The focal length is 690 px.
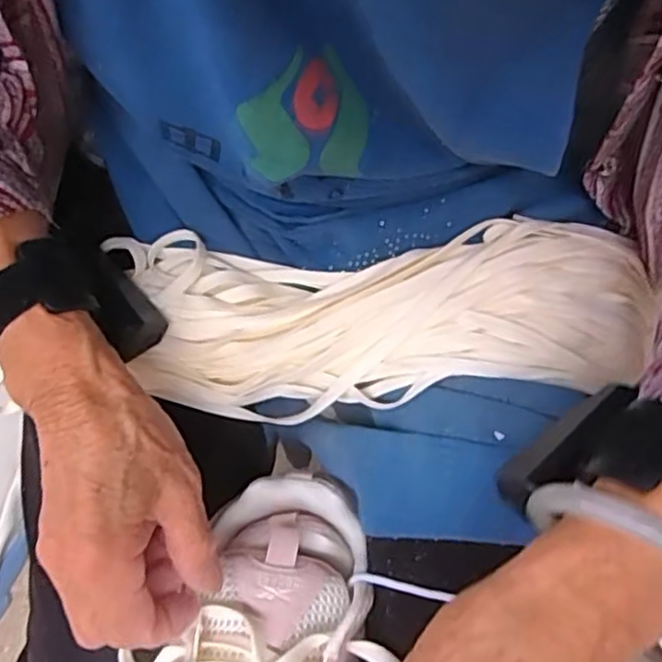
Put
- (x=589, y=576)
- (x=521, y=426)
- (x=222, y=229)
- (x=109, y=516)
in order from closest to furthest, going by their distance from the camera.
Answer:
(x=589, y=576), (x=109, y=516), (x=521, y=426), (x=222, y=229)

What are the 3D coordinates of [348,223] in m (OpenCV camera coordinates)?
(0.009, -0.056, 0.361)

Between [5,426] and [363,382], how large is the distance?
52.0cm

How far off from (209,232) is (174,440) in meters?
0.12

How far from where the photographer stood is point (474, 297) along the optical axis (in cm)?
35.9

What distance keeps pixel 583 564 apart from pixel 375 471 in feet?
0.50

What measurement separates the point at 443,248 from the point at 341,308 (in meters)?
0.06

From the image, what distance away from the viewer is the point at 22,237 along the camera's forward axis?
30.2 cm

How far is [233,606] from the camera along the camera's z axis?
1.102 ft

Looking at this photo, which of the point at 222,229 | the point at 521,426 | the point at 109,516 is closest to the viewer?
the point at 109,516

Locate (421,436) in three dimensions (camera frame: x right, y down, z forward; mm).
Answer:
(46, 54, 353)

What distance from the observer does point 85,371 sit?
29.6cm

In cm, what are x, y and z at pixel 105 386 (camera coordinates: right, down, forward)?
(-9.8, 2.4, 30.0)

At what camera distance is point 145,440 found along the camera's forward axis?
0.30 m

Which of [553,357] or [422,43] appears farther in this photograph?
[553,357]

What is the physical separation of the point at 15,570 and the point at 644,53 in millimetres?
696

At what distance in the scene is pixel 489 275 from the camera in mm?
359

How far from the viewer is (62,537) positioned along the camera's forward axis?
0.28 metres

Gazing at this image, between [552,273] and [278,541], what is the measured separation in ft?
0.65

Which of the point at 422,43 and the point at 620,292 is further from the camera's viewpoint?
the point at 620,292

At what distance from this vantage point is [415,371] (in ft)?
1.18

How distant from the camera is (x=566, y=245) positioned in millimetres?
366

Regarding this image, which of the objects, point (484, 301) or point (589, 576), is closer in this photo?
point (589, 576)
